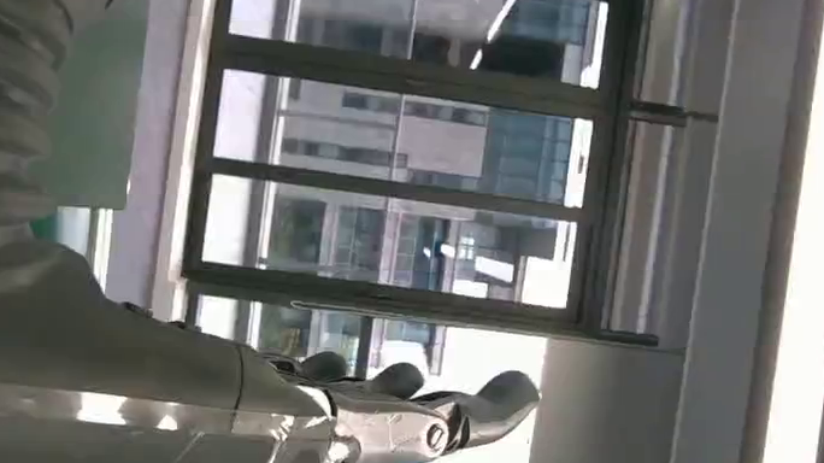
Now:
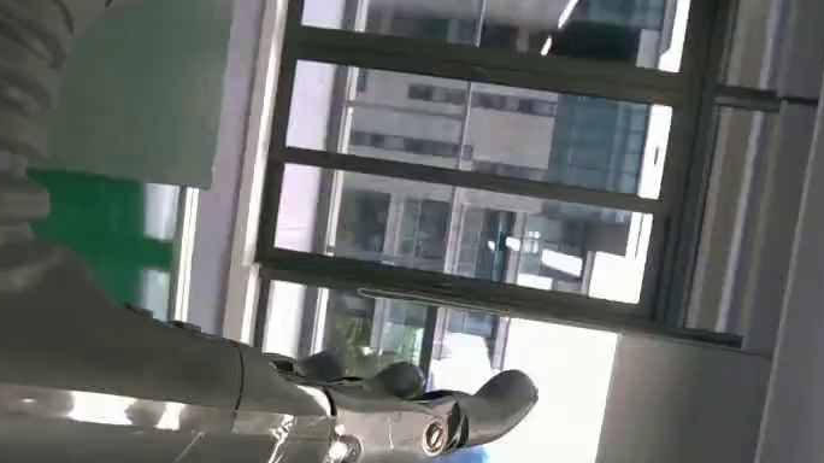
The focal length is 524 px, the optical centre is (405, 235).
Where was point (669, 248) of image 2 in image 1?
[592, 255]
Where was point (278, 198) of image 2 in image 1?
[206, 210]
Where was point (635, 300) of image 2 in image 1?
[562, 305]
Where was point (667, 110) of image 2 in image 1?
[589, 123]
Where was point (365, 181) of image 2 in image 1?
[299, 191]
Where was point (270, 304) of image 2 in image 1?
[199, 319]
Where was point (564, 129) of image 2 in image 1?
[496, 138]
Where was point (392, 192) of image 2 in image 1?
[327, 201]
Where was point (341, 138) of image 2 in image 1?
[272, 147]
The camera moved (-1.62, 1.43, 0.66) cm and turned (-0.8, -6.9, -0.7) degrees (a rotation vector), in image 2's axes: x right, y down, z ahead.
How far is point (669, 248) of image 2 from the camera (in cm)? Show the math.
Match in image 1: (592, 255)
Lens distortion: small
Without the rotation = (592, 255) rotated by (0.8, 6.9, 0.7) degrees = (666, 251)
Disparity in x = 666 - 669 = -3 px, too small to triangulate
Depth ~ 262.8 cm
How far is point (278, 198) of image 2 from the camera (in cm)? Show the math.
Match in image 1: (206, 210)
Lens distortion: small
Without the rotation = (206, 210) rotated by (0.8, 6.9, 0.7) degrees = (276, 202)
Disparity in y = 202 - 198 = 4 px, too small to triangulate
Depth ~ 277.0 cm
